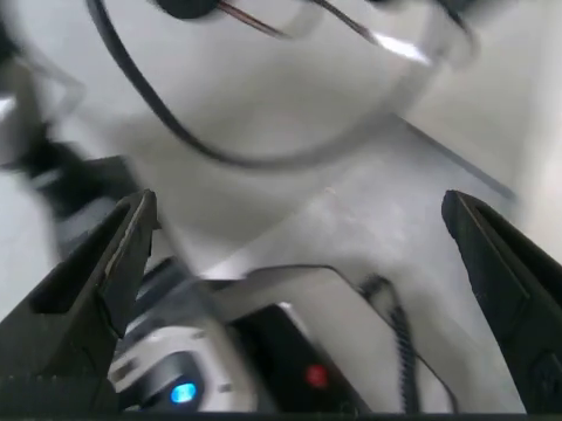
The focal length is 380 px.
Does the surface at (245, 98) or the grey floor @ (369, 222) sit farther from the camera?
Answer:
grey floor @ (369, 222)
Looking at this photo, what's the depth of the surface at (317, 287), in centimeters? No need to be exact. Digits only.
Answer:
75
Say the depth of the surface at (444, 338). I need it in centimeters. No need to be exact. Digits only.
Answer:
70
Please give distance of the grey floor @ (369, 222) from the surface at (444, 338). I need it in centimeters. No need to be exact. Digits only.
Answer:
29
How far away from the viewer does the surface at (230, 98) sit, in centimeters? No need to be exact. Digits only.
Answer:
72
